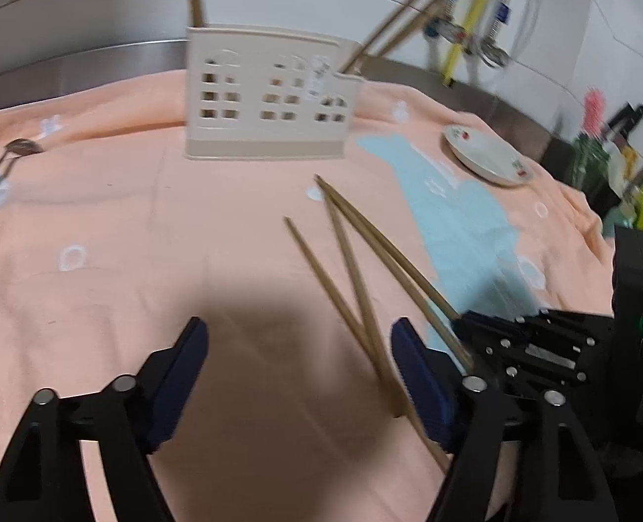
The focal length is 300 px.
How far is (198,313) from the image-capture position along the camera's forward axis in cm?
18.0

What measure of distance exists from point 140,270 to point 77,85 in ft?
0.986

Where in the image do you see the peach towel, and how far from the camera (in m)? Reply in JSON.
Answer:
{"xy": [99, 220], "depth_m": 0.203}

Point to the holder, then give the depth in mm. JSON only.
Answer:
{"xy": [272, 97], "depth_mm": 270}

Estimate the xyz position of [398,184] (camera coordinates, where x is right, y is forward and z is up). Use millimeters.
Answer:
(94, 351, 90)

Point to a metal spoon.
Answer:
(20,148)

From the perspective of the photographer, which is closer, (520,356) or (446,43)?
(520,356)

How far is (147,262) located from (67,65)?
0.312 metres

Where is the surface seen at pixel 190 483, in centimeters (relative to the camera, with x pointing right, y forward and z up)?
(-6.2, 11.2, -11.4)

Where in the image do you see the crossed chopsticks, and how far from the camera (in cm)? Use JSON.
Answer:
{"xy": [359, 288], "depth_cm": 22.4}

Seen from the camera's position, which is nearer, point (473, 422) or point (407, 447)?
point (473, 422)

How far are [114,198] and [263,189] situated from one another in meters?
0.143

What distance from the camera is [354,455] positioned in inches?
5.65

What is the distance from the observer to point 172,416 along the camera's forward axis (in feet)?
0.227

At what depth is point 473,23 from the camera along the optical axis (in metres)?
0.382

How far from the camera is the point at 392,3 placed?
346mm

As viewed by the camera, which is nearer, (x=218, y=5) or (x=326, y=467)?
(x=326, y=467)

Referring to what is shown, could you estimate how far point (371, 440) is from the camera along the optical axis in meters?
0.151

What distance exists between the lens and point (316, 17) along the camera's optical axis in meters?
0.336

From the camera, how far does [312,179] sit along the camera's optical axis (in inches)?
12.38
